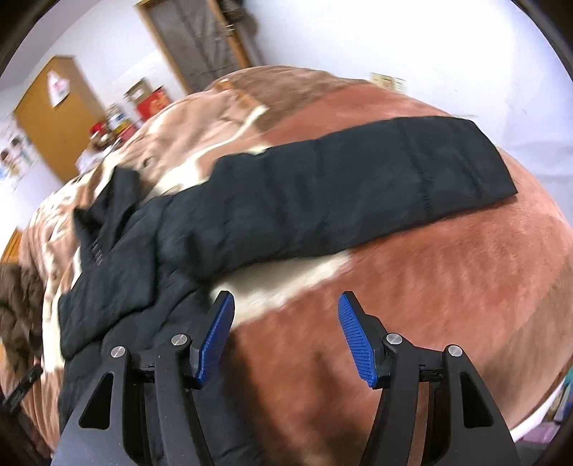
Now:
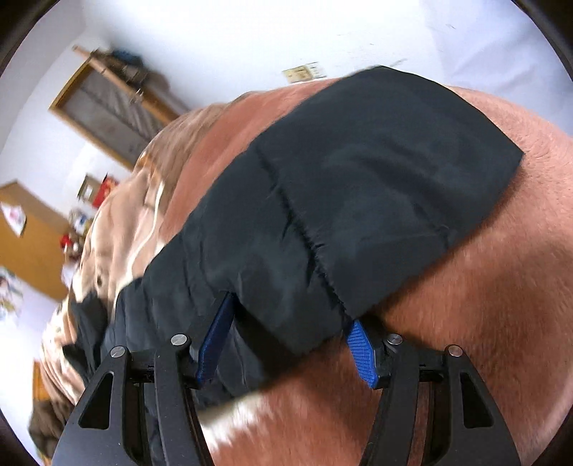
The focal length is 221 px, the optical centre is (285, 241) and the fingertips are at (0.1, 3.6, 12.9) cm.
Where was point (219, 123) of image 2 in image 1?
[348, 90]
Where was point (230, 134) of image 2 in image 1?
[360, 102]
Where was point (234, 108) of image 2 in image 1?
[361, 86]
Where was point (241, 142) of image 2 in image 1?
[375, 112]
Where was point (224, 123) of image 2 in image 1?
[353, 92]
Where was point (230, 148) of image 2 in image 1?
[363, 111]
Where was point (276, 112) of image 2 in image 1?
[400, 108]
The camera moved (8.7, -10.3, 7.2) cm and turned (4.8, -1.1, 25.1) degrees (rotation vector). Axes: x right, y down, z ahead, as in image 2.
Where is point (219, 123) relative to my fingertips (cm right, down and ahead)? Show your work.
Match in image 1: (348, 90)
Lens distortion: too large to triangulate
Depth by eye ≈ 25.2 cm
Right of the camera ≈ -8.7 cm
Down from the camera ≈ -15.6 cm
Offset = (right, down, depth) - fingertips = (-8.7, -15.6, 25.2) - (0.1, 3.6, 12.9) = (-8.8, -19.2, 12.3) cm
Between the fingers? no
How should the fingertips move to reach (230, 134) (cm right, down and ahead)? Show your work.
Match in image 1: (360, 102)
Lens distortion: too large to triangulate
Depth by eye ≈ 22.2 cm
Right of the camera ≈ -6.2 cm
Down from the camera ≈ -12.1 cm
Offset = (right, down, depth) - fingertips = (-6.2, -12.1, 22.2) - (0.1, 3.6, 12.9) = (-6.3, -15.7, 9.3) cm
Between the fingers? no
